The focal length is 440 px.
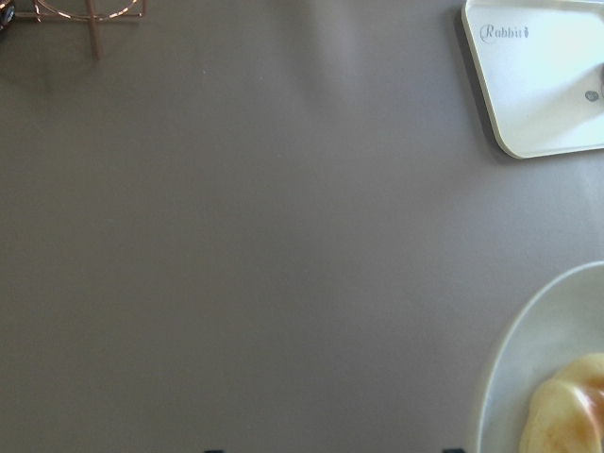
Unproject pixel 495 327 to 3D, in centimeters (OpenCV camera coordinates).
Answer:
(21.0, 10.6, 47.7)

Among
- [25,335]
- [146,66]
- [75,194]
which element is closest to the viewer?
[25,335]

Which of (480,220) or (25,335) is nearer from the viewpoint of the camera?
(25,335)

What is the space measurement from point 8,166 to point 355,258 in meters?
0.309

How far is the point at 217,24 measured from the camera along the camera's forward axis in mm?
434

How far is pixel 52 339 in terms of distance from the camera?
1.098ft

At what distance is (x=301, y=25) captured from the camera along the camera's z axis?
467mm

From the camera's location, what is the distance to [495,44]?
55.9 cm

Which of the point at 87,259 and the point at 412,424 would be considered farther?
the point at 412,424

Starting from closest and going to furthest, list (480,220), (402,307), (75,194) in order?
(75,194), (402,307), (480,220)

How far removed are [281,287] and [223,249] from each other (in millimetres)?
64

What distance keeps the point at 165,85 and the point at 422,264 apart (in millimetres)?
309

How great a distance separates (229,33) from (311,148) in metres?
0.140

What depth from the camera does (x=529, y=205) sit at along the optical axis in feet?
1.735

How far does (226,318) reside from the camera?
38.2 cm

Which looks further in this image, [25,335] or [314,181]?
[314,181]

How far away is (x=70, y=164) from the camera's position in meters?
0.364

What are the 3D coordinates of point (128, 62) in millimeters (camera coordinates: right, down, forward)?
(-157, -151, 397)

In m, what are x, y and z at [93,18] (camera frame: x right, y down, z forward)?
(-0.187, -0.189, 0.393)

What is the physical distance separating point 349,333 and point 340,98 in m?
0.243

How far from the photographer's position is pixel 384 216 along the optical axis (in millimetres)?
456

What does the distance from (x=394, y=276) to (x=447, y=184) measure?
0.423ft

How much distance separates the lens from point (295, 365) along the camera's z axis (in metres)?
0.394
